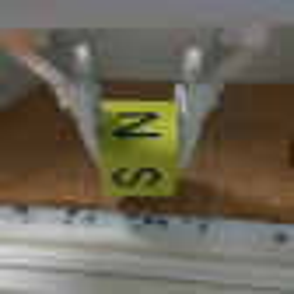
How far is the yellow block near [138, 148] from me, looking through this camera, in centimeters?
Maybe 17 centimeters.
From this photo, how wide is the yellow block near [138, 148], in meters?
About 0.04 meters, judging by the image.
